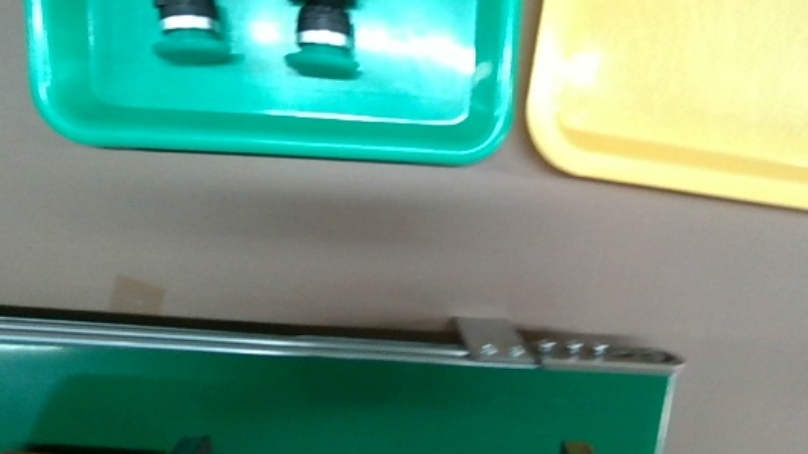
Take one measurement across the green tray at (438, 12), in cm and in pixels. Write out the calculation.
Real size ≈ 25.1 cm
Edge pixels: (28, 18), (519, 18)
Size in pixels = 519 - 28 = 491 px
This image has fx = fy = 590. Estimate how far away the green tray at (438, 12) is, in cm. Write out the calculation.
Distance from the camera = focal length * real size / size in pixels = 590 * 25.1 / 491 = 30.2 cm
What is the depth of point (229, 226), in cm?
34.7
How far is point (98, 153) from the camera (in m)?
0.334
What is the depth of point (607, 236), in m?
0.364
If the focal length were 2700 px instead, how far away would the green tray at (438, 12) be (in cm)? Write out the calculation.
Distance from the camera = focal length * real size / size in pixels = 2700 * 25.1 / 491 = 138.0 cm
